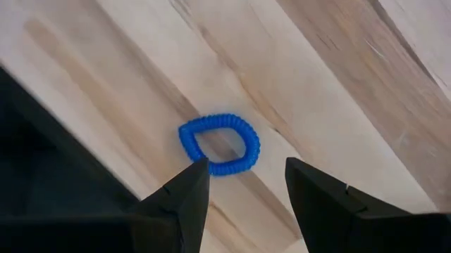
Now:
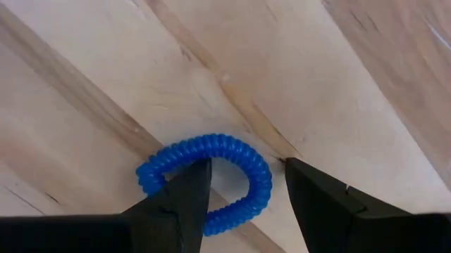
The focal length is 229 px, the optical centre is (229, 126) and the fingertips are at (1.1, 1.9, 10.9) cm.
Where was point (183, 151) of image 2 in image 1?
[209, 121]
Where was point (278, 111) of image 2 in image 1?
[275, 97]
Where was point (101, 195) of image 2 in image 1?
[155, 142]
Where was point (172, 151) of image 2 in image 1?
[202, 120]
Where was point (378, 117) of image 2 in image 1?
[342, 106]
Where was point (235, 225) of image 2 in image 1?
[238, 171]
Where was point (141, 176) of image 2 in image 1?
[180, 133]
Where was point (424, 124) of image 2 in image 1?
[376, 111]
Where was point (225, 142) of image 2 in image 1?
[234, 120]
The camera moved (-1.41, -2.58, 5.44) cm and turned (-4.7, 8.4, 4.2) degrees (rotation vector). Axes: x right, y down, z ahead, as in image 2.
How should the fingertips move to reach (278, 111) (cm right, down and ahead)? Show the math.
Match in image 1: (275, 97)
Lens distortion: small
Without the rotation = (275, 97) rotated by (4.7, -8.4, -4.2) degrees = (238, 76)
Parallax in x = 238 − 278 = -40 px
Pixels from centre = 238 − 229 = 9 px
Depth = (focal length × move right − pixels from centre × move ahead) / parallax = (229 × (-1.41) − 9 × 5.44) / (-40) = (-322.89 − 48.96) / (-40) = -371.85 / (-40) = 9.3 cm
Right of the camera = (x − centre x) × depth / focal length = (278 − 229) × 9.3 / 229 = 2.0 cm
Down from the camera = (y − centre y) × depth / focal length = (111 − 126) × 9.3 / 229 = -0.6 cm
Offset = (right, down, depth) − fingertips = (2.0, -0.6, 9.3) − (1.1, 1.9, 10.9) = (0.9, -2.5, -1.6) cm
Between the fingers? no
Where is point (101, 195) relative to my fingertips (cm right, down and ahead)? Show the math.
Match in image 1: (155, 142)
Lens distortion: small
Without the rotation = (155, 142) rotated by (4.7, -8.4, -4.2) degrees = (117, 131)
Parallax in y = 131 − 195 = -64 px
Pixels from centre = 131 − 126 = 5 px
Depth = (focal length × move down − pixels from centre × move ahead) / parallax = (229 × (-2.58) − 5 × 5.44) / (-64) = (-590.82 − 27.2) / (-64) = -618.02 / (-64) = 9.7 cm
Right of the camera = (x − centre x) × depth / focal length = (101 − 229) × 9.7 / 229 = -5.4 cm
Down from the camera = (y − centre y) × depth / focal length = (195 − 126) × 9.7 / 229 = 2.9 cm
Offset = (right, down, depth) − fingertips = (-5.4, 2.9, 9.7) − (1.1, 1.9, 10.9) = (-6.5, 1.0, -1.2) cm
Between the fingers? no
